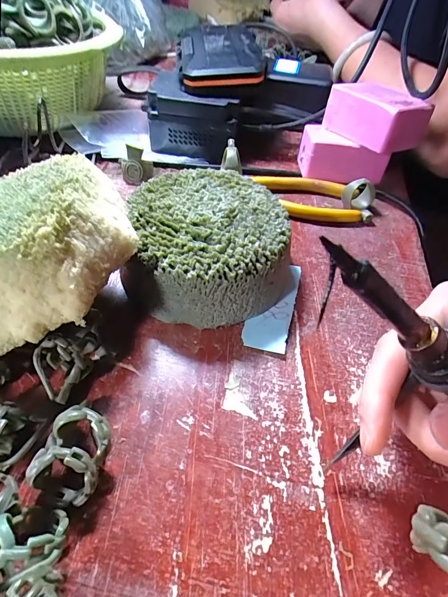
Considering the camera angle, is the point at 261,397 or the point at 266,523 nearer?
the point at 266,523

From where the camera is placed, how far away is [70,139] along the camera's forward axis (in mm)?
303

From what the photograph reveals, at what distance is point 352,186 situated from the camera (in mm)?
279

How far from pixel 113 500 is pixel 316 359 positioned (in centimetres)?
12.3

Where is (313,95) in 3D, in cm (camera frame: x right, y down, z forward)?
(8.8, -20.1, 34.6)

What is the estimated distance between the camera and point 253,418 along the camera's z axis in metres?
0.175

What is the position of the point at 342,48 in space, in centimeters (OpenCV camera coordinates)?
(12.8, -27.1, 37.8)

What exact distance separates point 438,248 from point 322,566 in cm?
55.1

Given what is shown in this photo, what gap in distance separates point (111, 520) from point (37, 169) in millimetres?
171

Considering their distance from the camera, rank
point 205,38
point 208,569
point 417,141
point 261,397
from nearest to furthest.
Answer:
point 208,569 < point 261,397 < point 417,141 < point 205,38

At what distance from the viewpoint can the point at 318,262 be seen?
9.81 inches

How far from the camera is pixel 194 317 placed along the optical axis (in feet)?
0.655

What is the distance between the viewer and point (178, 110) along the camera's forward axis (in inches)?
11.58

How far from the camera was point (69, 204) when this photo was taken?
0.154 metres

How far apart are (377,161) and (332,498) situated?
25.5 cm

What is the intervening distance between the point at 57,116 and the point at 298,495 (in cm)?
33.4

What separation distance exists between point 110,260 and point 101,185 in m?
0.044

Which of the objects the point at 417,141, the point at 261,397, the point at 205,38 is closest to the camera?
the point at 261,397

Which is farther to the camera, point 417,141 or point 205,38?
point 205,38

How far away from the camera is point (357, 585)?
5.29 inches

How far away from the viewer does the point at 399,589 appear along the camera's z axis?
0.135m

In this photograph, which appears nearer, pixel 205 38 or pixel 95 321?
pixel 95 321

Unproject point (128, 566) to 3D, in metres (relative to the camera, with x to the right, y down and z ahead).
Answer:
(-0.037, 0.103, 0.134)
